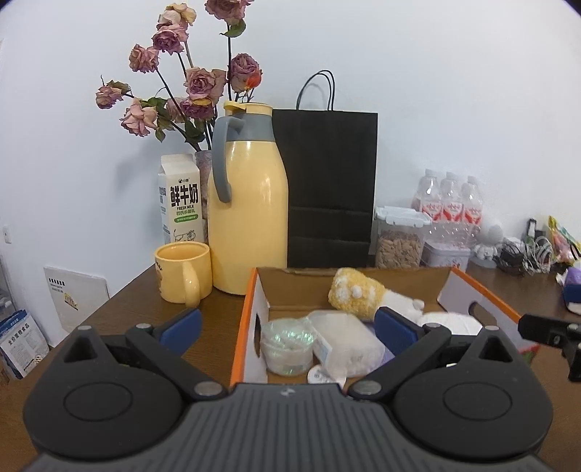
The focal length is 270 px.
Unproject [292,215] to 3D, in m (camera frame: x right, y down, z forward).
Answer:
(0.009, -0.055, 0.550)

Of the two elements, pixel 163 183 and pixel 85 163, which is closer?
pixel 163 183

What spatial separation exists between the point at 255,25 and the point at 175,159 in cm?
40.9

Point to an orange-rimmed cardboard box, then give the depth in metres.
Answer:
[247, 313], 0.264 metres

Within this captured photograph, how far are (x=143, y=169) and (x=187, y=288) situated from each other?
484mm

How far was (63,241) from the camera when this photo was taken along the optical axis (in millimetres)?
763

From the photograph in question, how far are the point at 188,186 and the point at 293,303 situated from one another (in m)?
0.300

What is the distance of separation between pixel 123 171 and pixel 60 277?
1.935ft

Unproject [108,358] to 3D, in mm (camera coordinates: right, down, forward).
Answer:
(-57, 36, 66)

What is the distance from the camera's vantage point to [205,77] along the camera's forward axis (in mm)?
380

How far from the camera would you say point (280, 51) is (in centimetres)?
53.9

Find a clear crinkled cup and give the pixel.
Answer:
(287, 343)

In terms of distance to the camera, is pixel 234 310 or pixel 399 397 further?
pixel 234 310

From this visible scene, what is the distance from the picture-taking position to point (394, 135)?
578 mm

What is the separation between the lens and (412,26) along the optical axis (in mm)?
476

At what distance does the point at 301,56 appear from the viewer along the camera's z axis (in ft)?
1.769

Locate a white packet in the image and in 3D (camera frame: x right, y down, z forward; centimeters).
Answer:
[345, 341], at (5.9, 10.2, 26.3)

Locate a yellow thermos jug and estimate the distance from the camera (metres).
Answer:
(247,211), 0.405 metres

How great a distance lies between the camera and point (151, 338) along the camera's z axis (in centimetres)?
8.7

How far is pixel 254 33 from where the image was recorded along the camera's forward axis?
1.726 feet
